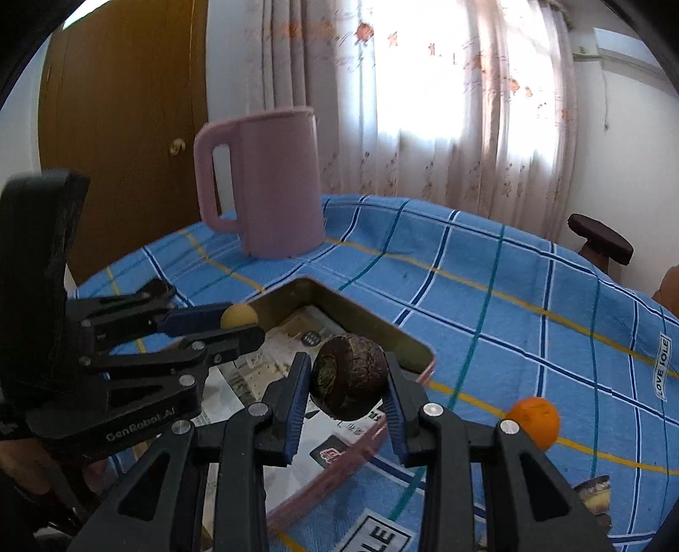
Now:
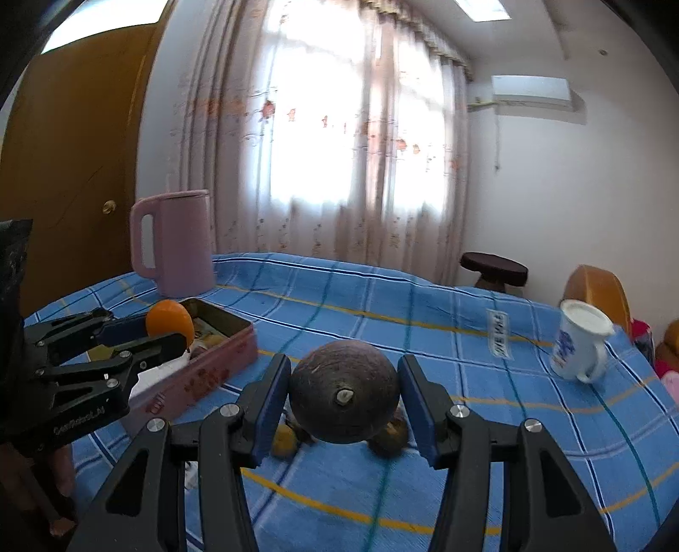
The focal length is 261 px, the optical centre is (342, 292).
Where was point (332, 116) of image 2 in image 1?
[439, 45]
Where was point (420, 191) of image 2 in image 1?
[532, 138]
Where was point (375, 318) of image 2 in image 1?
[556, 322]
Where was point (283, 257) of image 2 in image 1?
[426, 207]
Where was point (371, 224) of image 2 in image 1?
[485, 169]
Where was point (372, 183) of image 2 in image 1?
[486, 123]
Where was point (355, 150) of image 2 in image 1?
[468, 85]
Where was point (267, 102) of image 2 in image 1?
[362, 25]
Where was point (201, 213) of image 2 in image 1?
[305, 140]
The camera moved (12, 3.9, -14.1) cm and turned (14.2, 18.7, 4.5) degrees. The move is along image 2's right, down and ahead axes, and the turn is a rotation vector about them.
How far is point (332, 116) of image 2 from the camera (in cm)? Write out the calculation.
Same point in image 1: (439, 45)
Lens distortion: too large to triangulate
Depth ~ 117.6 cm
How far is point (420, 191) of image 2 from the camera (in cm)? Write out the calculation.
Same point in image 1: (532, 138)
Lens distortion: too large to triangulate
Depth ~ 185.5 cm
